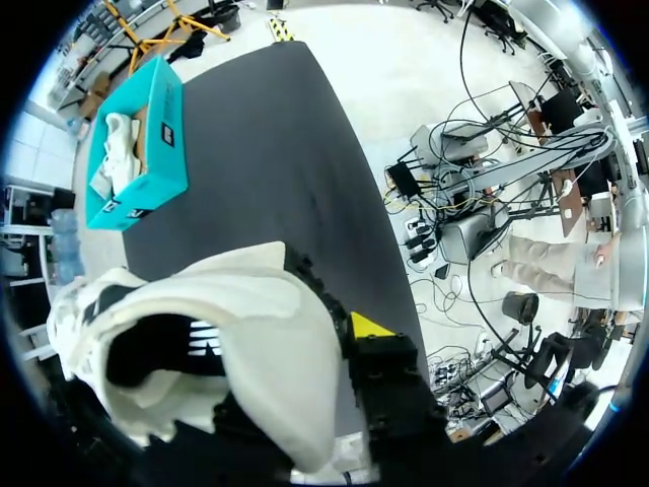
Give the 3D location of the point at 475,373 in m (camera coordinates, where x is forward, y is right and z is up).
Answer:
(1.195, 1.216, -1.121)

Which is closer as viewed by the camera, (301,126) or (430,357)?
(301,126)

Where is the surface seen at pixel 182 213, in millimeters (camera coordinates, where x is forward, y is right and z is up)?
(420, -350, 61)

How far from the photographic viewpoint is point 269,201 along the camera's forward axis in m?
0.434

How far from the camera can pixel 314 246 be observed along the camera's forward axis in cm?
43.9

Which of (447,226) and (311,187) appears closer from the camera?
(311,187)

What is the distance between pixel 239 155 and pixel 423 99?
151.1cm

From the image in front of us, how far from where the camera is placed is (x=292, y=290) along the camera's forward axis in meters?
0.089

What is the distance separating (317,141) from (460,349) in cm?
169.6

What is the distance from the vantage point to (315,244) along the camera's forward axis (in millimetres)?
439

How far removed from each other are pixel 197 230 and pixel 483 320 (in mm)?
1853

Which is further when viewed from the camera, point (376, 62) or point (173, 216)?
point (376, 62)

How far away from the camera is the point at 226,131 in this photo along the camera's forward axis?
1.401 feet

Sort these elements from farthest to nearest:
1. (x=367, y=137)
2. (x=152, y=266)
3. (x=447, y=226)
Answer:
(x=367, y=137) → (x=447, y=226) → (x=152, y=266)

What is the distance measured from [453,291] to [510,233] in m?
0.599

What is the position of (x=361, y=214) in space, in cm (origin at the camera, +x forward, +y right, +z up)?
(44.6, 6.9, 5.2)

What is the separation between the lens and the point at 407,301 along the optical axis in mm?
453

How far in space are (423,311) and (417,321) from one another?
91.3 centimetres

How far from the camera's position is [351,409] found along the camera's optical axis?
1.452 feet

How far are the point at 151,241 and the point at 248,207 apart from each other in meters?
0.300

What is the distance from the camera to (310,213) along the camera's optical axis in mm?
439

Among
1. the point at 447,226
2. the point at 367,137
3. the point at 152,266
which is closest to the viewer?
the point at 152,266

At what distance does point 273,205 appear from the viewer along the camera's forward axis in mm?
434
